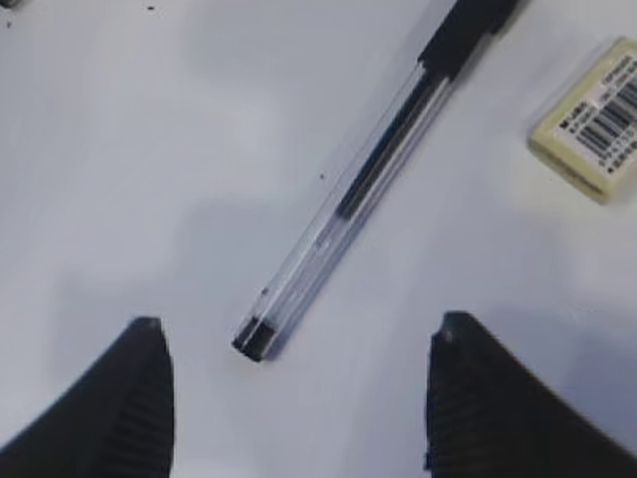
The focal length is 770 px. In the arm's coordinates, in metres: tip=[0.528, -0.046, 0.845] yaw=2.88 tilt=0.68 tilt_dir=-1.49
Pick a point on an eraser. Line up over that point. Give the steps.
Eraser: pixel (614, 116)
Where the gripper would land: (360, 336)
Offset right in the image ~ 0.059 m
Offset up in the image ~ 0.047 m
Image right, in the arm's axes = (cos(yaw), sin(yaw)) = (cos(2.88), sin(2.88)) = (-0.966, 0.259)
Image up, in the arm's axes = (-sin(yaw), cos(yaw)) = (-0.259, -0.966)
Move = offset right * image right + offset up * image up = 0.059 * (-0.966, 0.259) + 0.047 * (-0.259, -0.966) = (-0.069, -0.030) m
Goal = tip + move = (0.528, -0.046) + (-0.069, -0.030) = (0.459, -0.076) m
Length of the move = sqrt((-0.069)**2 + (-0.030)**2) = 0.075 m
Lined up before moving (within 0.02 m)? 0.075 >= 0.02, so no
